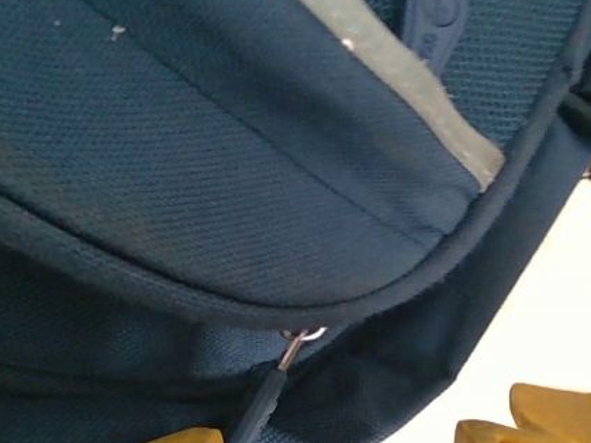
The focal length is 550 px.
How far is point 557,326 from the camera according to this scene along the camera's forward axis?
264 mm

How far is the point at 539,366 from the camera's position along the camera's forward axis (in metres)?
0.26

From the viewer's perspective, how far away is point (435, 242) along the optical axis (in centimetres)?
10.3

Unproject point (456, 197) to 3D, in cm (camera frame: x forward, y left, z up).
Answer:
(10.1, -3.0, 0.4)

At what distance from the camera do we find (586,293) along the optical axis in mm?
274

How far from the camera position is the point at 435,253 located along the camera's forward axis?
4.05 inches

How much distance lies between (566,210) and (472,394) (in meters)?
0.10

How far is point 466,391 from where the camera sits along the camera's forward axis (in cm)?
23.2

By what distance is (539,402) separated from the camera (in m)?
0.12

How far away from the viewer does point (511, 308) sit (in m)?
0.25

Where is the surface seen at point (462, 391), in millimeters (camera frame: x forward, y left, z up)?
(231, -72, -74)

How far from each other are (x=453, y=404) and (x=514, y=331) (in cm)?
4.7

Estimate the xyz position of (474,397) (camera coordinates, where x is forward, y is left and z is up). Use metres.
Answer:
(0.235, -0.080, -0.078)

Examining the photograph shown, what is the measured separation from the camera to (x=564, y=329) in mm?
267
